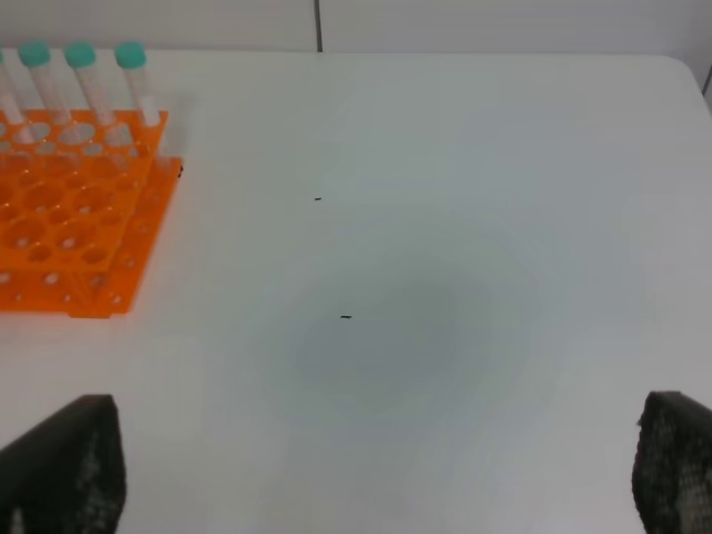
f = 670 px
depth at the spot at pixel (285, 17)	682 millimetres.
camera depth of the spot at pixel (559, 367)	434 millimetres.
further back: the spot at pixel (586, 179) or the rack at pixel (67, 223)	The spot at pixel (586, 179).
